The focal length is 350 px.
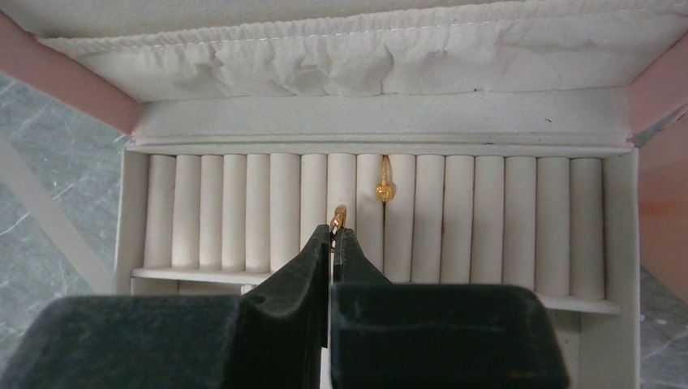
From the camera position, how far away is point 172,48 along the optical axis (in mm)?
126

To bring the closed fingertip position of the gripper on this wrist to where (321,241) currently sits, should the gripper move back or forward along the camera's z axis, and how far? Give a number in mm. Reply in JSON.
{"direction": "back", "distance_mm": 25}

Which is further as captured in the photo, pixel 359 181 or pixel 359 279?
pixel 359 181

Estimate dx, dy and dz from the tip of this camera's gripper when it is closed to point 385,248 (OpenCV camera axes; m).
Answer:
(0.022, 0.007, 0.015)

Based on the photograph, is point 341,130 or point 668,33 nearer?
point 668,33

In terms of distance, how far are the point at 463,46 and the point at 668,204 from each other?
10.5 cm

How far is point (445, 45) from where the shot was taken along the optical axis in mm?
111

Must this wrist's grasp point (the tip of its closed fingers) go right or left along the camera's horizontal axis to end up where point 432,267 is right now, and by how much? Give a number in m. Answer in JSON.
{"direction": "right", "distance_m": 0.043}

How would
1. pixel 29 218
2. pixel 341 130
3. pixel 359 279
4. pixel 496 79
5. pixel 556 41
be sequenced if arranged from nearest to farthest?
1. pixel 359 279
2. pixel 556 41
3. pixel 496 79
4. pixel 341 130
5. pixel 29 218

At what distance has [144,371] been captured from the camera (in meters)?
0.030

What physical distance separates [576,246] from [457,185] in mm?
55

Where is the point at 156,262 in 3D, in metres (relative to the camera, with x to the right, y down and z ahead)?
(-0.099, 0.036, 0.179)

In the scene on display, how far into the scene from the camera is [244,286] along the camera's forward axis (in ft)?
0.545

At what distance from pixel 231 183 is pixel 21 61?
0.090 m

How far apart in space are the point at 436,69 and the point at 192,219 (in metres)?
0.139

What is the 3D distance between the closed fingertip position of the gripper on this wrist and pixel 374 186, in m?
0.032

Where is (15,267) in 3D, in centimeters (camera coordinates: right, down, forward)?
(-27.3, 6.1, 28.4)

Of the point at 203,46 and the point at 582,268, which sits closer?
the point at 203,46

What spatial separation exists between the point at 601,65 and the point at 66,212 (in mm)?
355

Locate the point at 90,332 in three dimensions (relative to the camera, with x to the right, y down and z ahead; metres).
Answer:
(-0.024, 0.013, 0.032)

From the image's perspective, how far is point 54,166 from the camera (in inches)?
11.06

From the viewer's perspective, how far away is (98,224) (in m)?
0.271

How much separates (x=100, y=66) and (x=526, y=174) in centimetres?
18.4

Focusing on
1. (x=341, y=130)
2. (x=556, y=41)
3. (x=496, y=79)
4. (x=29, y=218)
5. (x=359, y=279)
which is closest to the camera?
(x=359, y=279)

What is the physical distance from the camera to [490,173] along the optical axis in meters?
0.156

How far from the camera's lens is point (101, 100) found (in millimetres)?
156

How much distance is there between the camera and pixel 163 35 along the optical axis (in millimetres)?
120
